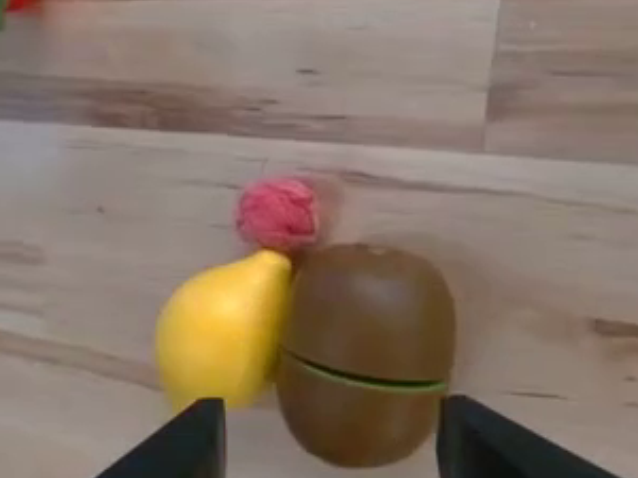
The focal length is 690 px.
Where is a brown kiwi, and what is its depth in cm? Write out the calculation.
Position in the image: (366, 355)
Opposite edges: (344, 465), (388, 246)
Apparent span = √((388 - 344)² + (465 - 246)²) = 223 px
Real span ≈ 6.3 cm
Distance = focal length × real span / apparent span = 690 × 6.3 / 223 = 19.5 cm
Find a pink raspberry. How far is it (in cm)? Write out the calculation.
Position in the image: (281, 211)
Opposite edges: (237, 215), (320, 215)
Apparent span = 320 - 237 = 83 px
Real span ≈ 2.6 cm
Distance = focal length × real span / apparent span = 690 × 2.6 / 83 = 21.6 cm
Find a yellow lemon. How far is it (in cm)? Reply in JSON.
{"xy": [224, 334], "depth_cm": 21.2}
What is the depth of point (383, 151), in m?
0.217
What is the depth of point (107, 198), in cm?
26.2
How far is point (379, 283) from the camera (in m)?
0.189
